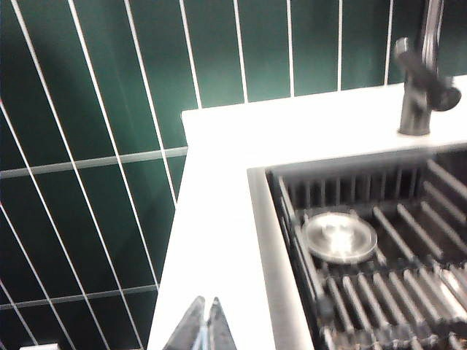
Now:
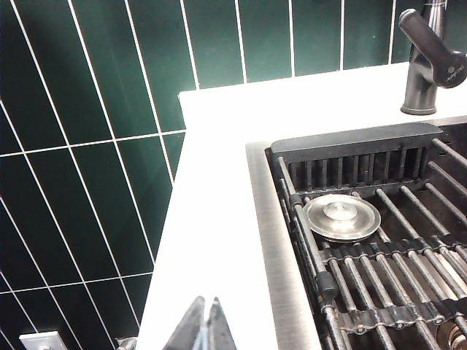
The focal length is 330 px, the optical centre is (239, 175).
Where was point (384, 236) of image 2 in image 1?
[381, 255]
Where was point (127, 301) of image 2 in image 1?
[127, 314]
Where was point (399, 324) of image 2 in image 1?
[395, 343]
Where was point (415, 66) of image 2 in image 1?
[410, 92]
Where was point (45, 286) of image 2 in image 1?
[45, 298]
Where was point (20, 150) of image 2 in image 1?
[24, 166]
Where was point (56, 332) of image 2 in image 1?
[56, 344]
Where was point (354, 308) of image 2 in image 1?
[351, 327]
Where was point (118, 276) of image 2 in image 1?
[118, 289]
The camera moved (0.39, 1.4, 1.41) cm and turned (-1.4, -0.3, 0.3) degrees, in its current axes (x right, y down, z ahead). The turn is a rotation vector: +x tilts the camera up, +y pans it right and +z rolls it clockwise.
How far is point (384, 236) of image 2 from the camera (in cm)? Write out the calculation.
In image 1: (381, 255)
Lens distortion: small
Corrected for the turn = (381, 255) rotated by (1.4, 0.3, -0.3) degrees = (383, 246)
Parallax in y = 246 - 236 = 10 px
Pixels from centre = 246 - 175 = 71 px
Depth = (focal length * move down - pixels from centre * move ahead) / parallax = (330 * 1.4 - 71 * 1.41) / 10 = (462 - 100.11) / 10 = 361.89 / 10 = 36.2 cm
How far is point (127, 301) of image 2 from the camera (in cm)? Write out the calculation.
In image 1: (127, 314)
Lens distortion: small
Corrected for the turn = (127, 314) rotated by (1.4, 0.3, -0.3) degrees = (131, 305)
Parallax in x = 131 - 127 = 4 px, too small to triangulate
Depth by eye ~ 73.0 cm
